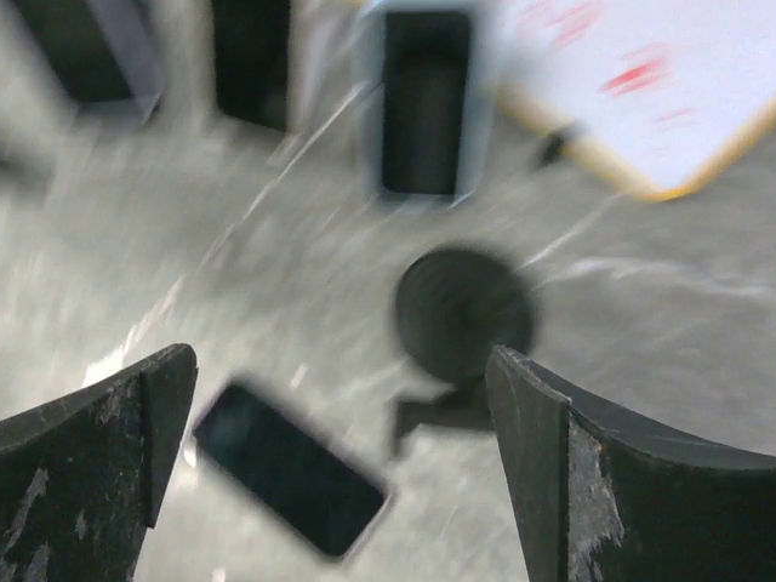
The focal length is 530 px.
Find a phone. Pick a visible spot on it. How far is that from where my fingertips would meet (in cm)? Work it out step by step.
Where the fingertips would meet: at (340, 355), depth ~ 14.9 cm
Phone: at (296, 473), depth ~ 38.7 cm
Ahead = object depth - fingertip depth = 38.7 - 14.9 = 23.8 cm
Right of the fingertips ~ -4.2 cm
Down from the fingertips ~ 11.8 cm
Total distance = sqrt(ahead**2 + right**2 + down**2) = sqrt(23.8**2 + (-4.2)**2 + 11.8**2) = 26.9 cm
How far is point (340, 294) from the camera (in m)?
0.411
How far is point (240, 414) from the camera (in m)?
0.394
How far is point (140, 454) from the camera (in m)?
0.111
